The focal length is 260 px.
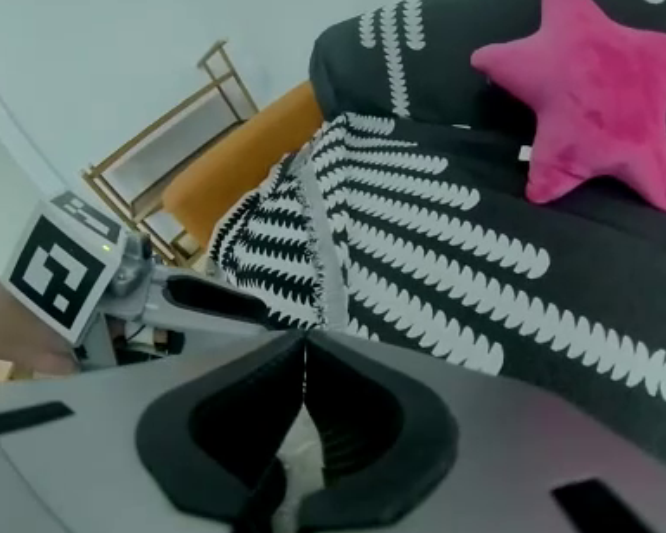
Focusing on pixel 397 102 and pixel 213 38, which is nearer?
pixel 397 102

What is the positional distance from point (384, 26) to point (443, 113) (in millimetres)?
250

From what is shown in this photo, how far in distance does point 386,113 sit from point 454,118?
0.586ft

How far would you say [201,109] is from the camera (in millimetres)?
968

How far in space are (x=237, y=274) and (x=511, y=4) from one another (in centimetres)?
72.9

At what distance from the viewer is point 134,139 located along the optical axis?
2.114ft

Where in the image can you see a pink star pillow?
(599, 89)

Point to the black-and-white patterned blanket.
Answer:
(592, 288)

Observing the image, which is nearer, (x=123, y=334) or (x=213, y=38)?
(x=123, y=334)

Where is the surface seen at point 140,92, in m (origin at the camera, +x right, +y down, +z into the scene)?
(-0.828, -0.708, 0.782)

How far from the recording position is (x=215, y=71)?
0.881m

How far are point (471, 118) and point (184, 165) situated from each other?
1.091 meters

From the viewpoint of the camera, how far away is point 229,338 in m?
0.184

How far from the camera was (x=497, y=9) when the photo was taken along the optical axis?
0.286 metres

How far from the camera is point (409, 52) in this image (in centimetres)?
44.9

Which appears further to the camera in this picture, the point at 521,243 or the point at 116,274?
the point at 521,243

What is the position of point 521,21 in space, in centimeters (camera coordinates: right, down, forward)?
(34.6, -39.7, 27.5)

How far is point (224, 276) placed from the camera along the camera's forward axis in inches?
23.03

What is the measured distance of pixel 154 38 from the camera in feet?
2.303

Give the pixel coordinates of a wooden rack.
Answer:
(166, 160)
